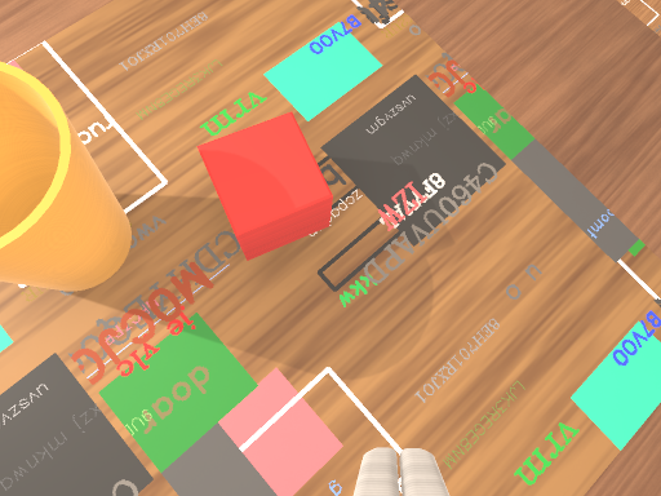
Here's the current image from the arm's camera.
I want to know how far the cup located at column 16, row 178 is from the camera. About 8.7 in
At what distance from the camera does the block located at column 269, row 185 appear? About 8.3 in
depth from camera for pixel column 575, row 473 About 8.9 in
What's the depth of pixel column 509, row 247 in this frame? About 9.9 in
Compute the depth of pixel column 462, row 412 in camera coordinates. About 9.1 in
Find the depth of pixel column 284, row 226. About 8.7 in
